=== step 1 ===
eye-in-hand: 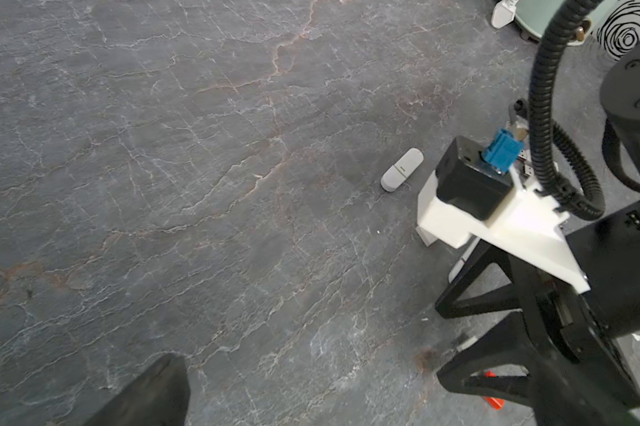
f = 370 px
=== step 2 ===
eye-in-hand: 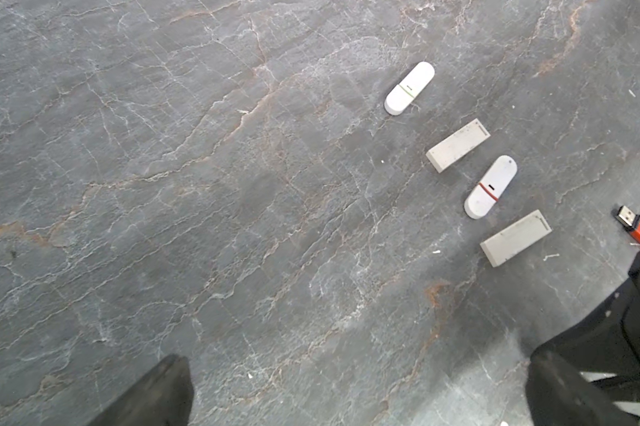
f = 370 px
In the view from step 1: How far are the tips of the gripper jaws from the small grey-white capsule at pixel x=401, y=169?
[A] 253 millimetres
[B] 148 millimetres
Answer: A
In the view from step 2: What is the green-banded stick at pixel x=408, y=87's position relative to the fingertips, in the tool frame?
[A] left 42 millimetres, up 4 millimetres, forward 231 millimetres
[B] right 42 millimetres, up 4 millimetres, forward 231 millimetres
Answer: B
